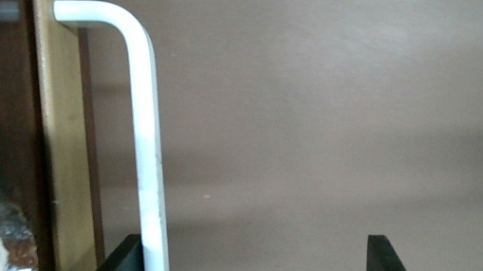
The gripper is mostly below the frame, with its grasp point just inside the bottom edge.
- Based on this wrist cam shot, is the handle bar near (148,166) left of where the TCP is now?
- yes
